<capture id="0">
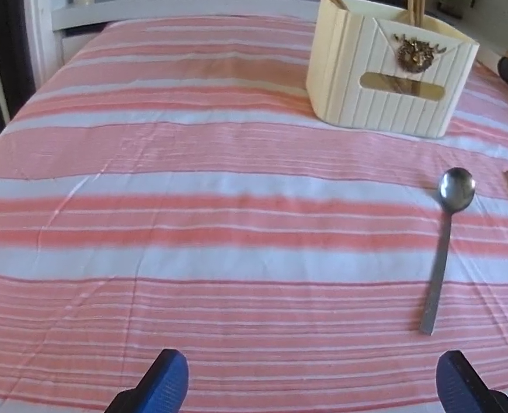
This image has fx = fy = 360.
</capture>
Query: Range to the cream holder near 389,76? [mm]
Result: 328
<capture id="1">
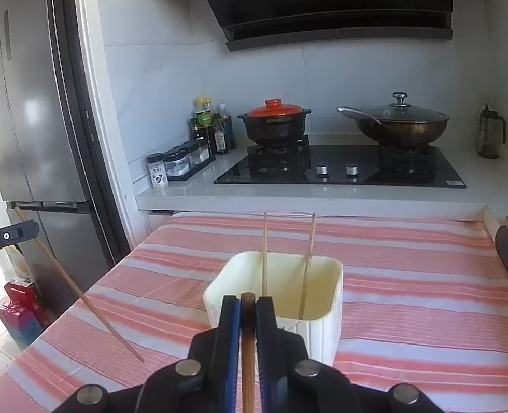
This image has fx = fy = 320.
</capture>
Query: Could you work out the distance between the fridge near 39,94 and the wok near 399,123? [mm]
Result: 1195
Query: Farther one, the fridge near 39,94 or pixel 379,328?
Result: fridge near 39,94
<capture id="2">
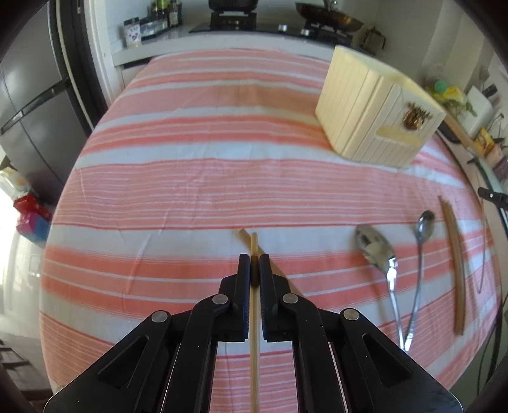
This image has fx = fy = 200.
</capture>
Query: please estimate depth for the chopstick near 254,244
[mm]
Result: 145
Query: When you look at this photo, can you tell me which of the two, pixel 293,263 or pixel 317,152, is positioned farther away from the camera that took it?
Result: pixel 317,152
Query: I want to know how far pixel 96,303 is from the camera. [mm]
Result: 118
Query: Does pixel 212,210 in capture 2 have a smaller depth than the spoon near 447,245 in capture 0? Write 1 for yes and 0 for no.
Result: 1
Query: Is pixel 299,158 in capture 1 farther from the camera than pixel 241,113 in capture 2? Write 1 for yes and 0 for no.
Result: 1
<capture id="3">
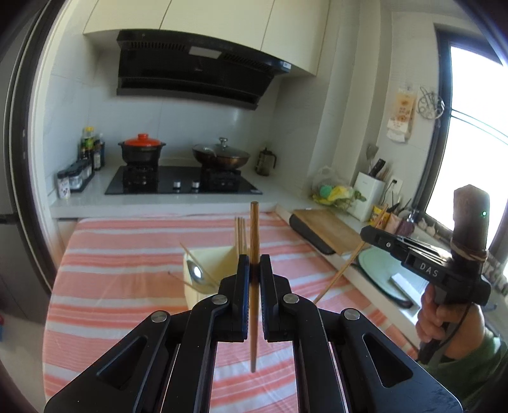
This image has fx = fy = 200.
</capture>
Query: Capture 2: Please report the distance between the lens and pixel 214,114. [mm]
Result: 247
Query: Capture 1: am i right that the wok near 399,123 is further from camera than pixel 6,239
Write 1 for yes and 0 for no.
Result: 1
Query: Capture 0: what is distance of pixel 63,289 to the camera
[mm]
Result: 201
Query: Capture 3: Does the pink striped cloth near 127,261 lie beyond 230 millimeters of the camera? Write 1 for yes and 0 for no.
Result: 1
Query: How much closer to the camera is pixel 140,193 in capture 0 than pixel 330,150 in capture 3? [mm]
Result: 792
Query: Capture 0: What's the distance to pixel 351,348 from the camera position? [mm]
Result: 182
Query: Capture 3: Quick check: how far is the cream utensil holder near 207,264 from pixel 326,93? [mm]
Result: 1013
